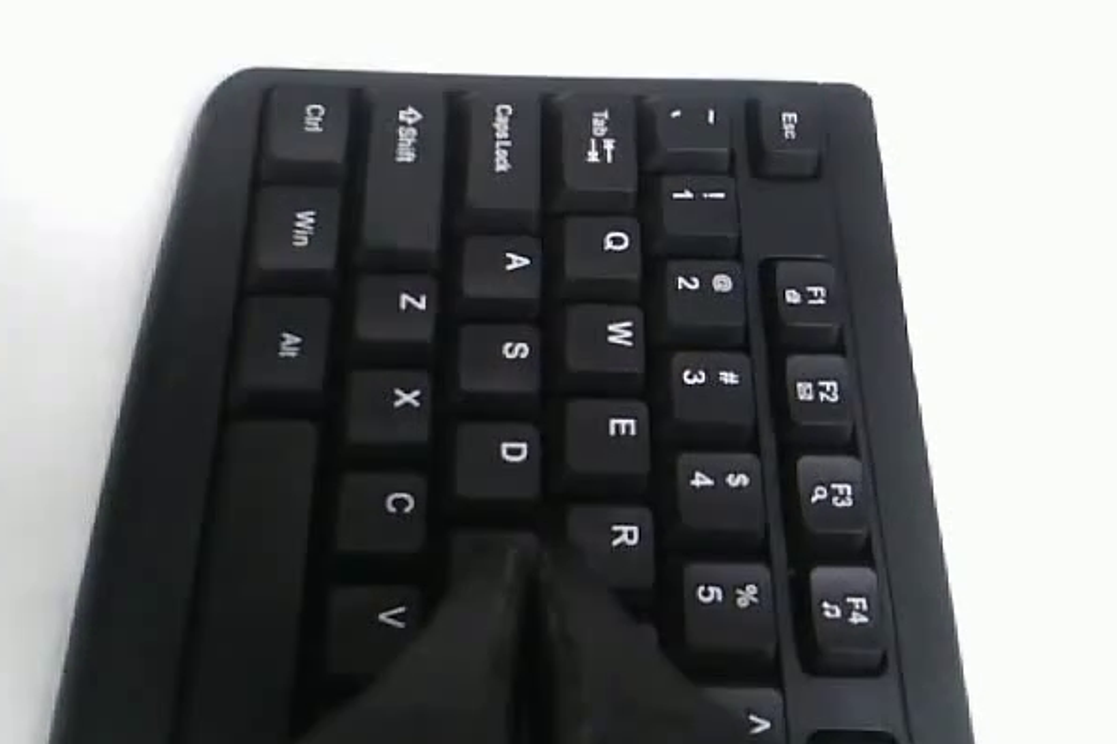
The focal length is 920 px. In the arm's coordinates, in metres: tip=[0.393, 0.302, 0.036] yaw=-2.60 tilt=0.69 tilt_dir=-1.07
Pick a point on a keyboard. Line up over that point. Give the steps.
Keyboard: pixel (589, 315)
Spot straight below the gripper: (515, 664)
Offset right in the picture ≈ 0.012 m
Offset up in the picture ≈ 0.061 m
Picture right, in the arm's axes = (cos(yaw), sin(yaw)) = (cos(-2.60), sin(-2.60)) = (-0.857, -0.516)
Picture up, in the arm's axes = (-sin(yaw), cos(yaw)) = (0.516, -0.857)
Move = offset right * picture right + offset up * picture up = 0.012 * (-0.857, -0.516) + 0.061 * (0.516, -0.857) = (0.021, -0.058) m
Target = tip + move = (0.393, 0.302) + (0.021, -0.058) = (0.414, 0.244) m
Length of the move = sqrt(0.021^2 + (-0.058)^2) = 0.062 m
Lined up before the move (within 0.02 m)? 0.062 >= 0.02, so no
